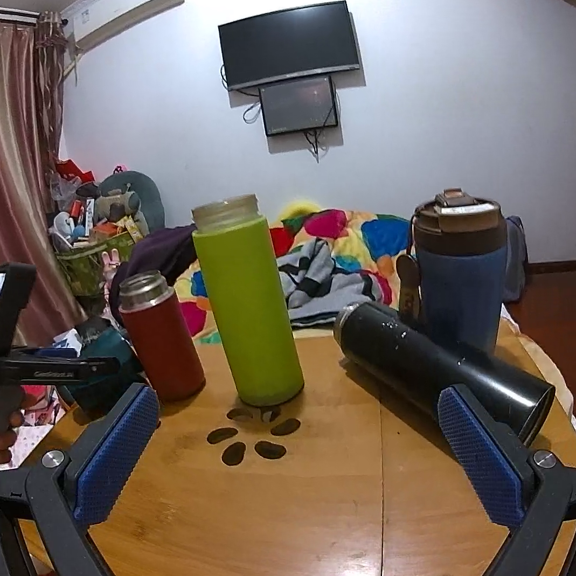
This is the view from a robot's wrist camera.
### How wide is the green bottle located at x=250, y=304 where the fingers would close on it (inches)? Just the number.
2.4

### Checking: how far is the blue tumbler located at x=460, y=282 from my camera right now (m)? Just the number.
0.239

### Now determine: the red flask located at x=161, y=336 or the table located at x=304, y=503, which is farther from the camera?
red flask

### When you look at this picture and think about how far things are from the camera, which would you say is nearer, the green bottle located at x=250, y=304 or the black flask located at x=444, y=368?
black flask

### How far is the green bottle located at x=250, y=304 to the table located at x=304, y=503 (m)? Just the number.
0.154

